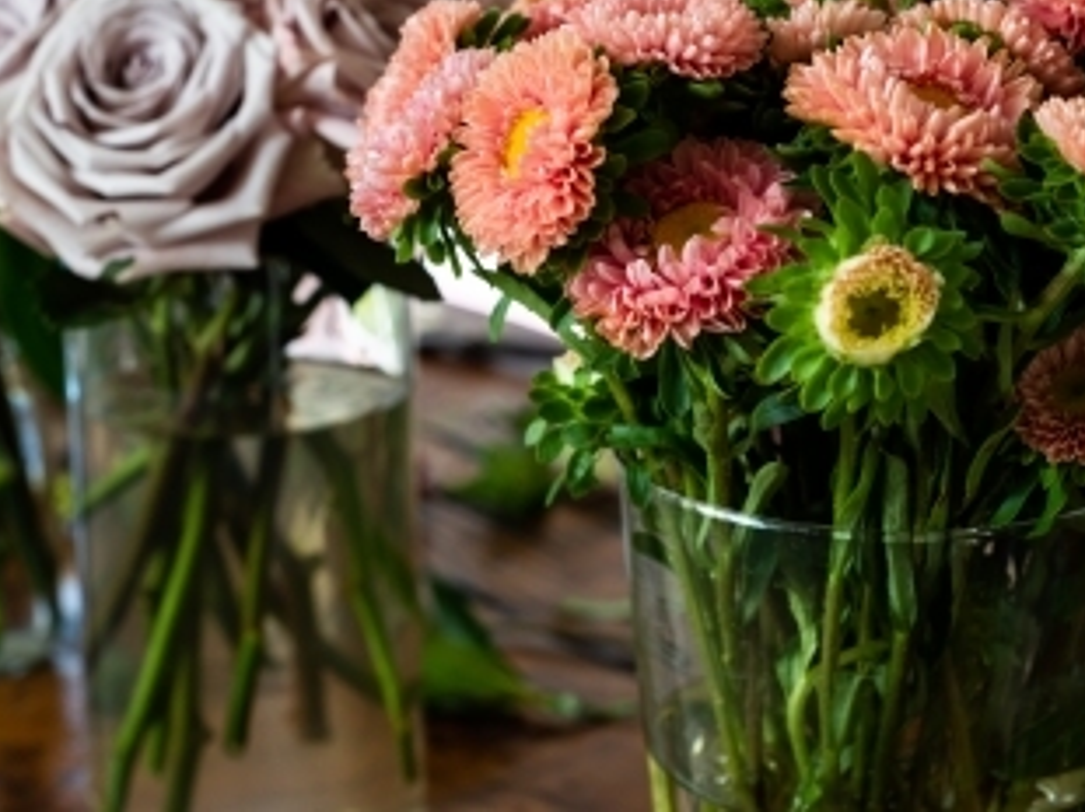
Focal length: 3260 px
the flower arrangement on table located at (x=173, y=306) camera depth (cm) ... 96.5
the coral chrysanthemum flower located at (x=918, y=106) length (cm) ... 4.8
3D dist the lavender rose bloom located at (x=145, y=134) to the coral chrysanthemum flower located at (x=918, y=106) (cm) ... 28.6
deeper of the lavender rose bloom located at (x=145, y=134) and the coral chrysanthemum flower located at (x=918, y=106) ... lavender rose bloom
